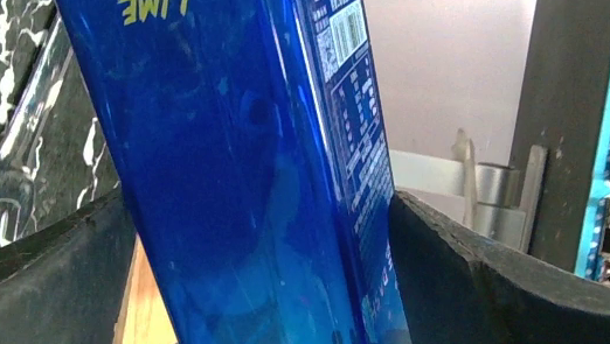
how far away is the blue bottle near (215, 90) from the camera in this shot 10.7 cm
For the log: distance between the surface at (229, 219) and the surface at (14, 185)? 20.8 cm
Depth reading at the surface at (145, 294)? 39.4 cm
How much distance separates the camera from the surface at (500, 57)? 59.5 cm
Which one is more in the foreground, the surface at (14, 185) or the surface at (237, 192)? The surface at (237, 192)
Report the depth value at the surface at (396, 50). 63.2 cm
